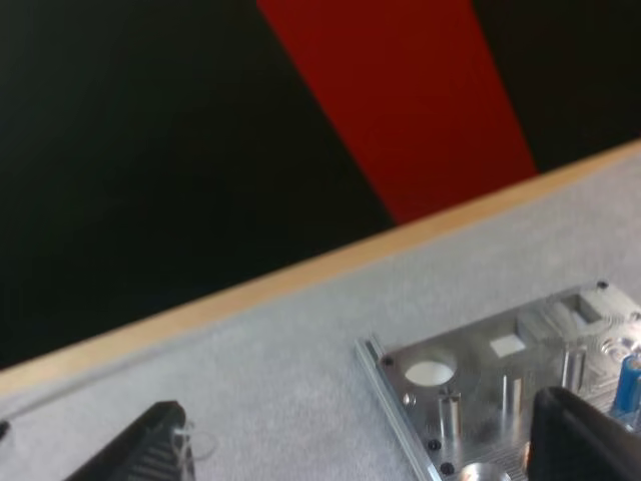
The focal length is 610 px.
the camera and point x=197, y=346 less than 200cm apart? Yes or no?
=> Yes
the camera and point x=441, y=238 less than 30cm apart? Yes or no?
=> No
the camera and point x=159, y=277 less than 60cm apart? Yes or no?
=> No
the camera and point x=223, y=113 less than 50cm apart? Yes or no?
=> No
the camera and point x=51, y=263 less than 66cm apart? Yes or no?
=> No
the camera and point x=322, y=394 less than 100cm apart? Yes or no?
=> Yes
